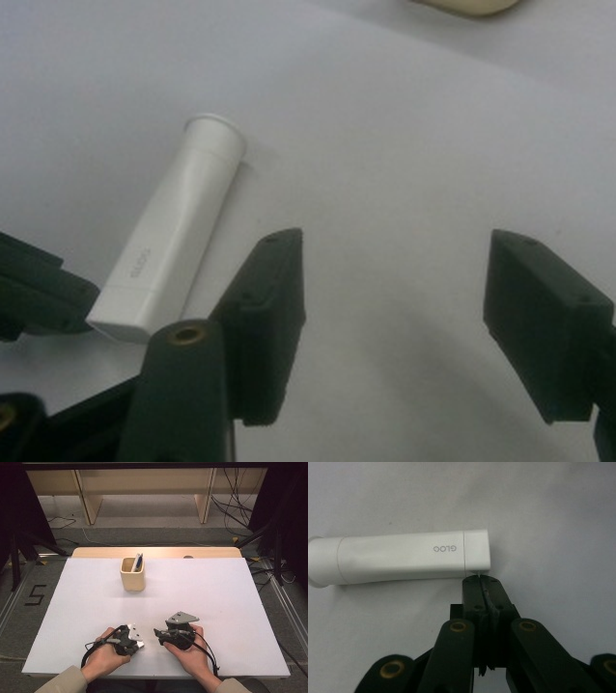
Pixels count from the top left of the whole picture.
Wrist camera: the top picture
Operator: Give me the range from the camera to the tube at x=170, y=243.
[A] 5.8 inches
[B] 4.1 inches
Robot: [A] 5.8 inches
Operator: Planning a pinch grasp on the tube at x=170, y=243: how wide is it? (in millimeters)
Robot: 25 millimeters
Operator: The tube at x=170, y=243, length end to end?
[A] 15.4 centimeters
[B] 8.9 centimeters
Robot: [B] 8.9 centimeters
